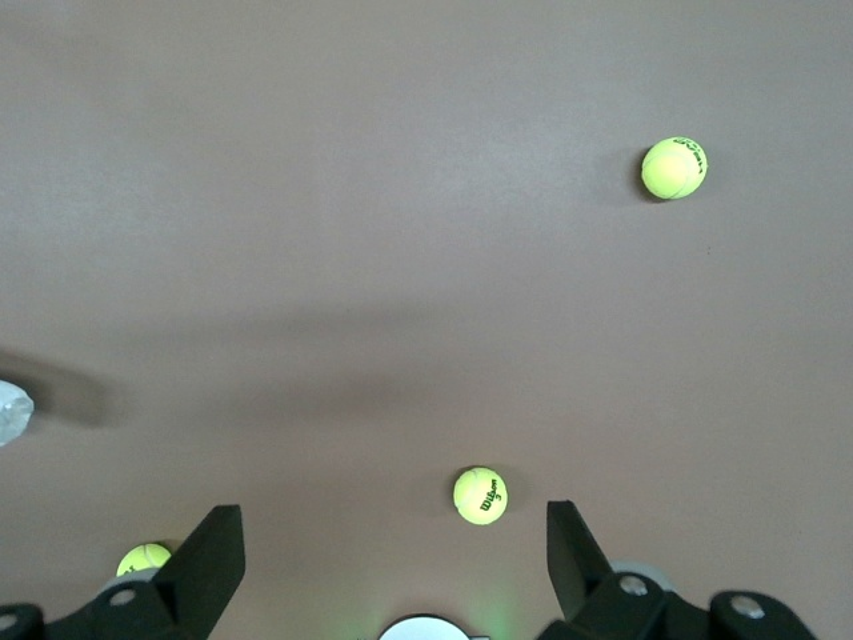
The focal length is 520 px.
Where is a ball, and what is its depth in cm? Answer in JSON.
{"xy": [676, 160], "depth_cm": 55.6}
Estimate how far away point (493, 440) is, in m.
0.680
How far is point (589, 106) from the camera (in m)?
0.602
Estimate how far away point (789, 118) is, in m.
0.598
